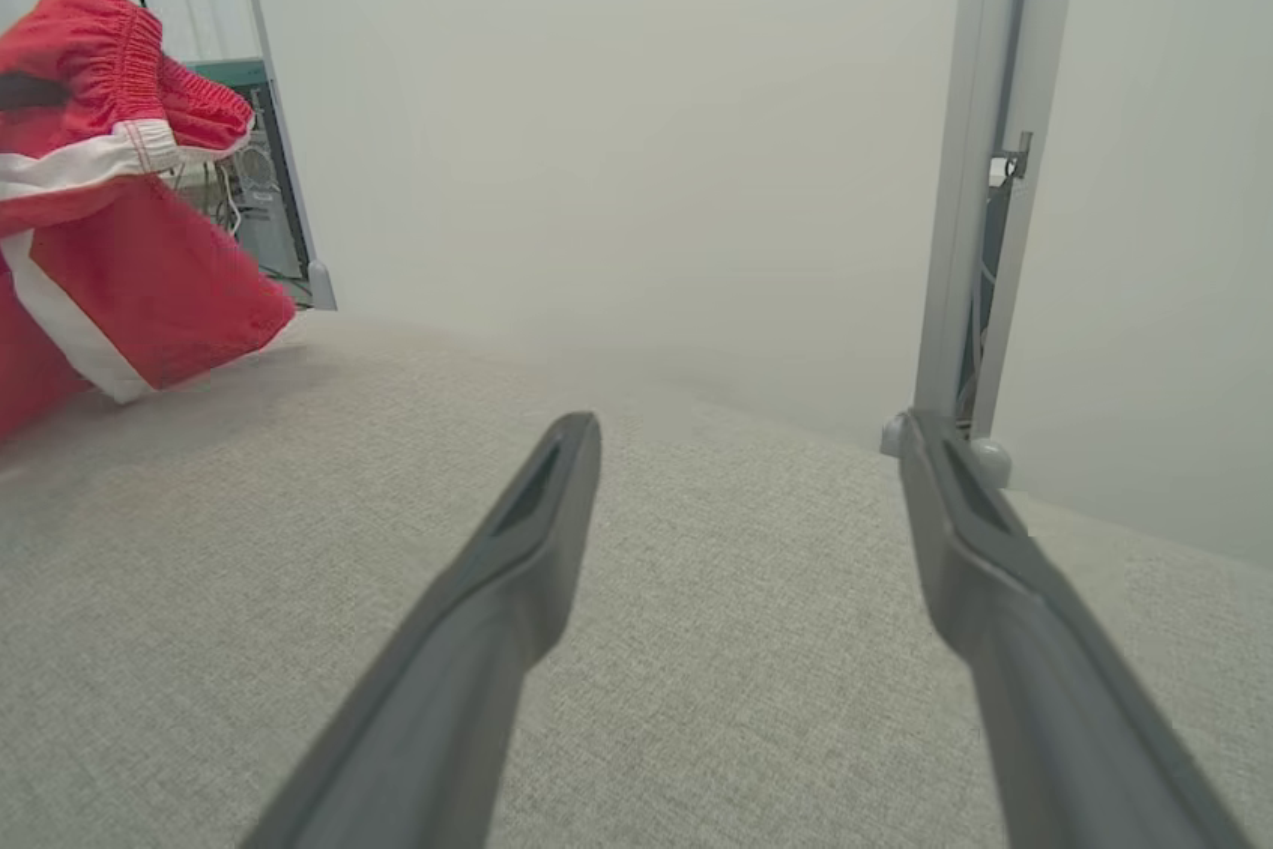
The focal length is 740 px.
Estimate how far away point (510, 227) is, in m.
0.861
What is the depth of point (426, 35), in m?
0.827
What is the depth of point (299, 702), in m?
0.224
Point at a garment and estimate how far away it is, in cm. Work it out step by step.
Position in the image: (78, 265)
Edges: (27, 14), (109, 398)
Apparent size = √((109 - 27)² + (398 - 14)²) = 393 px
Physical size ≈ 19.2 cm
Distance from the camera = focal length · physical size / apparent size = 740 · 19.2 / 393 = 36.2 cm
